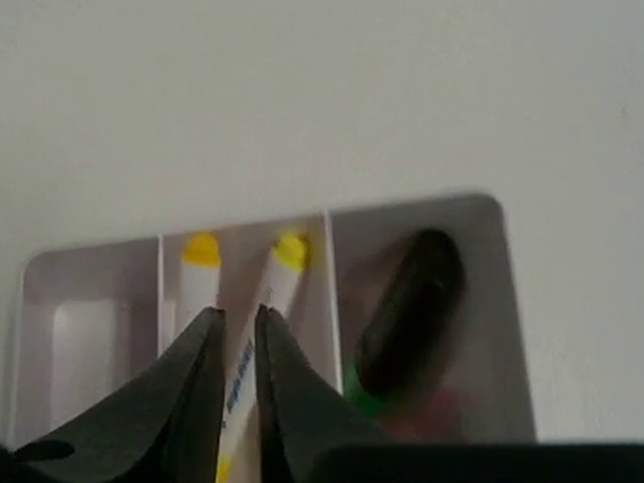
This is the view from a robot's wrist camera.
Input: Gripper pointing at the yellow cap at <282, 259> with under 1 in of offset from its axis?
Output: No
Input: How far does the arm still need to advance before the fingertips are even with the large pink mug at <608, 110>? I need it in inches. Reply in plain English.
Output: I can't tell, because I don't see any large pink mug.
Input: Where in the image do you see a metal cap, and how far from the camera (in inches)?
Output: I don't see the metal cap anywhere in the frame.
